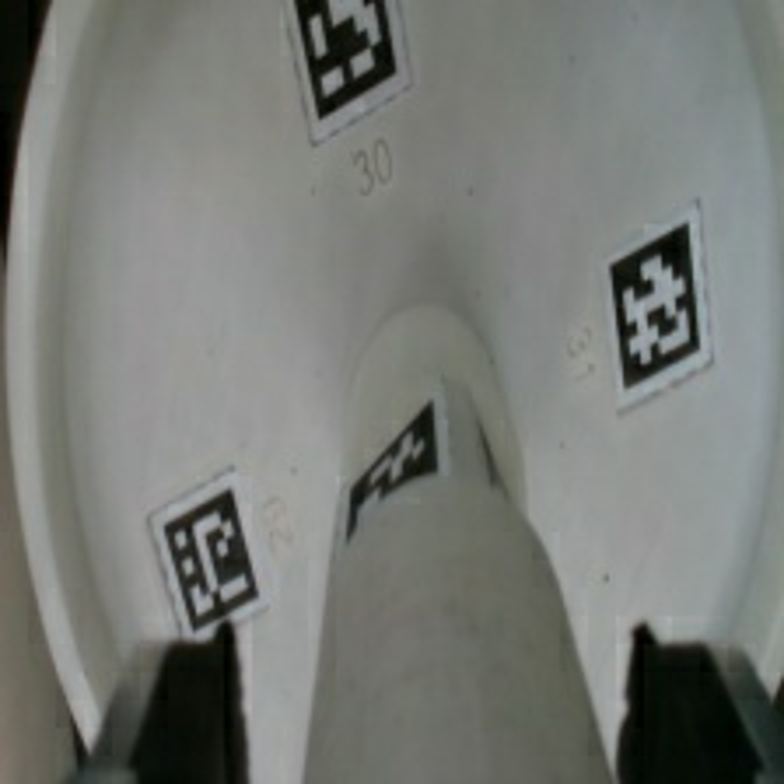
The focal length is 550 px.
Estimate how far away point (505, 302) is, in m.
0.139
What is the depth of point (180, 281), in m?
0.138
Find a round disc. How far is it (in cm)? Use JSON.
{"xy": [141, 334], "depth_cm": 14.0}
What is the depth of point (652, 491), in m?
0.148
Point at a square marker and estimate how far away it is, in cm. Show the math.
Position in the image: (348, 50)
Opposite edges: (298, 72), (404, 51)
Apparent size = sqrt((404 - 298)^2 + (72 - 51)^2) = 108 px
Actual size ≈ 2.5 cm
Distance from the camera = focal length * actual size / apparent size = 550 * 2.5 / 108 = 12.7 cm
